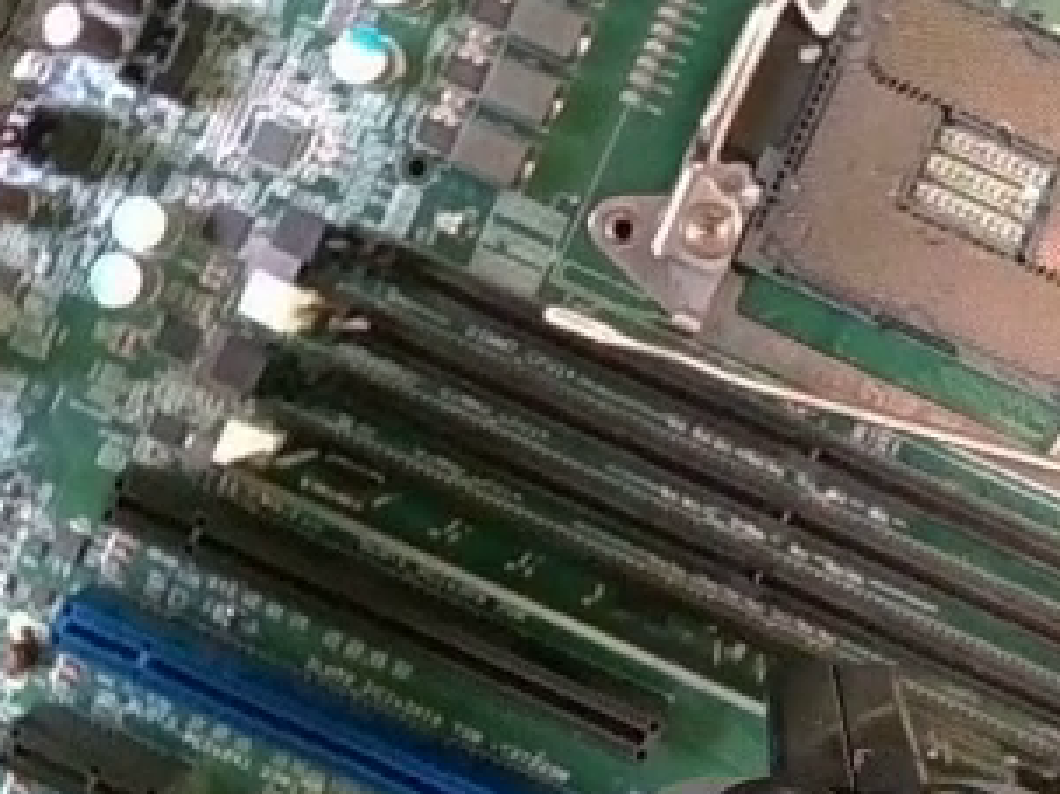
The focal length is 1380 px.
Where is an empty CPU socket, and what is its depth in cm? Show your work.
Position in the image: (963, 183)
Opposite edges: (919, 334), (1047, 35)
Apparent size = √((1047 − 919)² + (334 − 35)²) = 325 px
Physical size ≈ 4.9 cm
Depth = focal length × physical size ÷ apparent size = 1380 × 4.9 ÷ 325 = 20.8 cm
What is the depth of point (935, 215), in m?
0.208
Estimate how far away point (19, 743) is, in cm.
20.4
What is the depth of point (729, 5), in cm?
20.9
